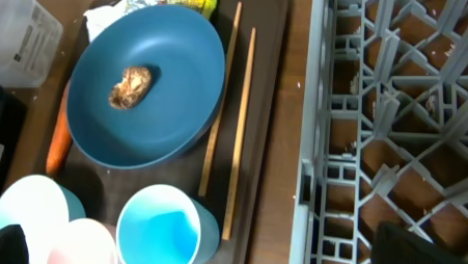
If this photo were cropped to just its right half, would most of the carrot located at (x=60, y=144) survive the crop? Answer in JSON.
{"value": "no"}

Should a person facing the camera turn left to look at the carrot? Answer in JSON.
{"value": "no"}

